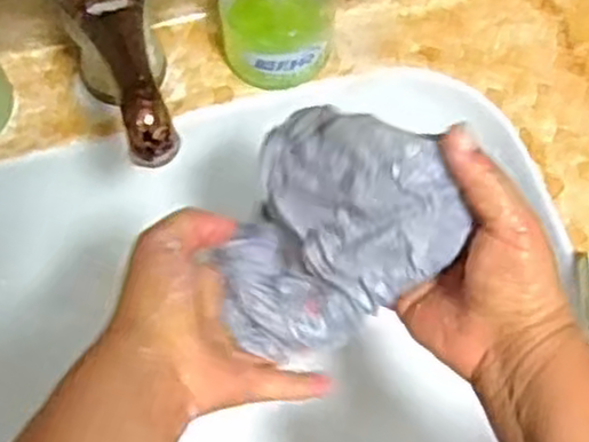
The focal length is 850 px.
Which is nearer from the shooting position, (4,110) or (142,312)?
(142,312)

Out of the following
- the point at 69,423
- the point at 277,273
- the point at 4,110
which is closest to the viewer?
the point at 69,423

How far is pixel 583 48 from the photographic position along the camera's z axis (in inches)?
27.06

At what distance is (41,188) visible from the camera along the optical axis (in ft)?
2.156

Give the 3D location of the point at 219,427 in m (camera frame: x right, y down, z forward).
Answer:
(-0.059, 0.161, 0.688)

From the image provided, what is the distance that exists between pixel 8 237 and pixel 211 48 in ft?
0.707

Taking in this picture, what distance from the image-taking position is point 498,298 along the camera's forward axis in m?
0.401

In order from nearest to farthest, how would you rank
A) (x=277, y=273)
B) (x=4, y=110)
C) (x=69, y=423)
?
(x=69, y=423), (x=277, y=273), (x=4, y=110)

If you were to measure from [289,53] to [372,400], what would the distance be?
29.9cm

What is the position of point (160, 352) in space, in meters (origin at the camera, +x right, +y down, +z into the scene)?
(-0.062, 0.059, 0.399)

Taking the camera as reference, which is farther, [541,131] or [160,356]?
[541,131]

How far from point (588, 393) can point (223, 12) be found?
406mm

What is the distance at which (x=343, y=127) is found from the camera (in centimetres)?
43.6

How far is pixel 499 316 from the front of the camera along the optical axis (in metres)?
0.401

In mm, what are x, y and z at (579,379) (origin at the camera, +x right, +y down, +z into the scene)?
(122, 67, 374)

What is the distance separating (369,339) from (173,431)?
0.358m

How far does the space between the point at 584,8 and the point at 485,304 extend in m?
0.385

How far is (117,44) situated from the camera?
1.628 ft

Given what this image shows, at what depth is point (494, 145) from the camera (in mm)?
659

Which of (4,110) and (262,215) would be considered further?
(4,110)

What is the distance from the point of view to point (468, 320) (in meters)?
0.411

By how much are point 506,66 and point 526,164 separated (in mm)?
88

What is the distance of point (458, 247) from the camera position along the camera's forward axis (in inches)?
16.52
